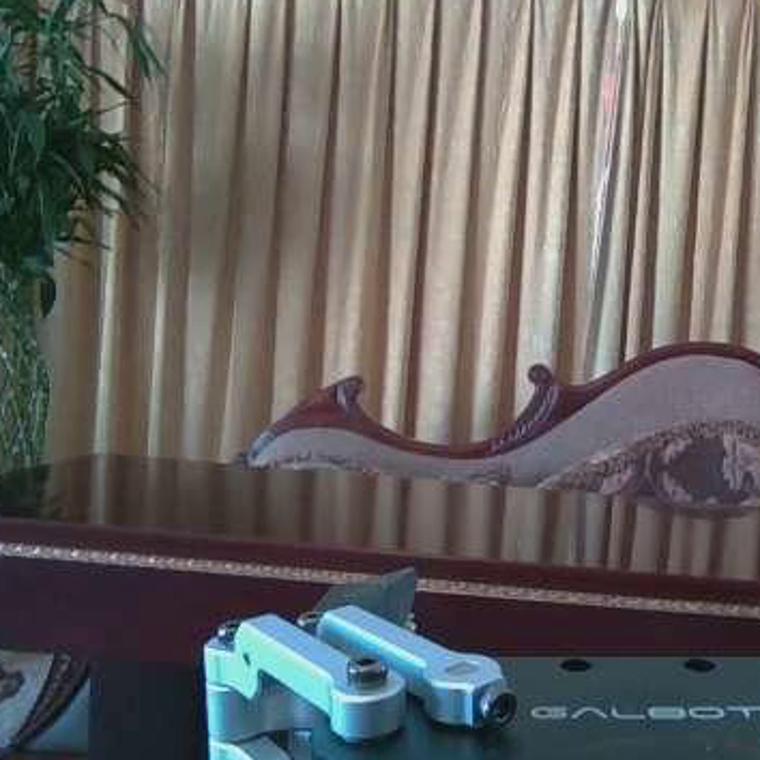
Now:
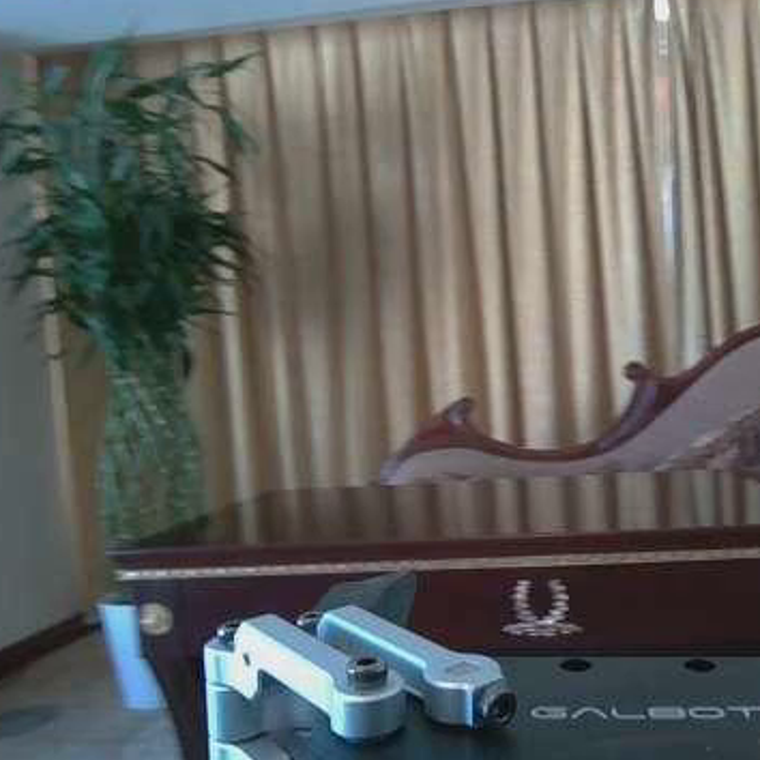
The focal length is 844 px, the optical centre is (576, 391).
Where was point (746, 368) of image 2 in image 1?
[655, 387]
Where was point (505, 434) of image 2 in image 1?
[394, 422]
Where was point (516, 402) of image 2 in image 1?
[411, 389]
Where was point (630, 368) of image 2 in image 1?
[535, 370]
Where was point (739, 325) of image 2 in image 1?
[653, 342]
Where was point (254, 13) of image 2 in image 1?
out of view
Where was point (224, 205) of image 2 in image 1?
[117, 127]
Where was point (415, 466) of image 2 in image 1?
[290, 442]
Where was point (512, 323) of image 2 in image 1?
[419, 304]
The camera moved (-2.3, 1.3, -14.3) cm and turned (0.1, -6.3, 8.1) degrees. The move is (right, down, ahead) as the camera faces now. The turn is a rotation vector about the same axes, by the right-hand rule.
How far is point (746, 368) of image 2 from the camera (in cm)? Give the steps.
Match in image 1: (655, 387)
Lens distortion: small
With the camera's turn undone = (655, 387) rotated by (-0.1, 6.3, -8.1) degrees = (748, 371)
Shift in y = 371 − 368 = 3 px, too small to triangulate
Estimated depth ≈ 259.6 cm
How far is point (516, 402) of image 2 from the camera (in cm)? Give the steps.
Match in image 1: (411, 389)
Lens distortion: small
With the camera's turn undone = (411, 389) rotated by (-0.1, 6.3, -8.1) degrees = (507, 407)
Shift in x = 507 − 516 = -9 px, too small to triangulate
Estimated depth ≈ 325.3 cm
